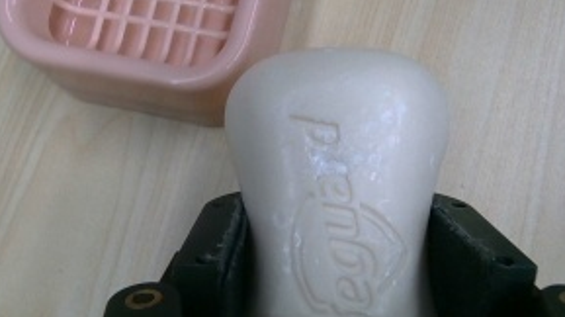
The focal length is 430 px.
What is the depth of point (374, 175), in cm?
7.3
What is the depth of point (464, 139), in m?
0.153
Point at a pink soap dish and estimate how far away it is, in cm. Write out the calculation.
Position in the image: (145, 36)
Endpoints: (8, 45), (278, 45)
Size in the image = 278 - 8 = 270 px
Real size: about 8.6 cm
Distance = focal length * real size / size in the image = 430 * 8.6 / 270 = 13.7 cm
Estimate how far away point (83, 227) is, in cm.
15.6
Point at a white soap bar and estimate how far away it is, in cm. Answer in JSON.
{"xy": [335, 116], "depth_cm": 7.4}
